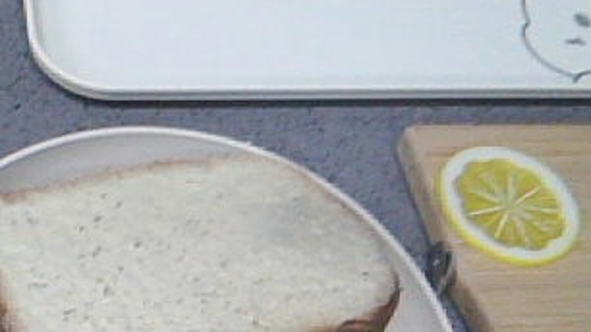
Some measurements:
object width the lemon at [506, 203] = 0.061 m
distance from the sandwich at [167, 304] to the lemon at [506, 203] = 0.169 m
